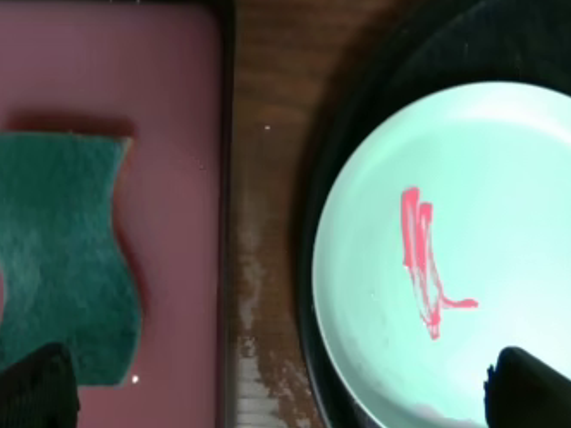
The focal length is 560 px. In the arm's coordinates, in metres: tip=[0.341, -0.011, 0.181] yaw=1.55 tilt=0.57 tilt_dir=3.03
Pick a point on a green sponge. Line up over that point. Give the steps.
Green sponge: at (47, 174)
Where the gripper would land: (258, 285)
Gap right in the image ≈ -0.097 m
Gap up in the image ≈ 0.052 m
Image right, in the arm's axes = (cos(yaw), sin(yaw)) = (cos(1.55), sin(1.55)) = (0.021, 1.000)
Image up, in the arm's axes = (-sin(yaw), cos(yaw)) = (-1.000, 0.021)
Move = gap right × image right + gap up × image up = -0.097 × (0.021, 1.000) + 0.052 × (-1.000, 0.021) = (-0.054, -0.096) m
Target = tip + move = (0.341, -0.011) + (-0.054, -0.096) = (0.287, -0.107) m
Length of the move = √((-0.054)² + (-0.096)²) = 0.110 m
Already lined up (within 0.02 m)? 0.110 ≥ 0.02, so no
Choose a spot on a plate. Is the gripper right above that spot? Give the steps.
Plate: at (551, 269)
Where the gripper would land: (258, 285)
Gap right in the image ≈ 0.148 m
Gap up in the image ≈ 0.010 m
Image right, in the arm's axes = (cos(yaw), sin(yaw)) = (cos(1.55), sin(1.55)) = (0.021, 1.000)
Image up, in the arm's axes = (-sin(yaw), cos(yaw)) = (-1.000, 0.021)
Move = gap right × image right + gap up × image up = 0.148 × (0.021, 1.000) + 0.010 × (-1.000, 0.021) = (-0.007, 0.148) m
Target = tip + move = (0.341, -0.011) + (-0.007, 0.148) = (0.334, 0.137) m
Length of the move = √((-0.007)² + 0.148²) = 0.148 m
Lined up (within 0.02 m)? 0.148 ≥ 0.02, so no
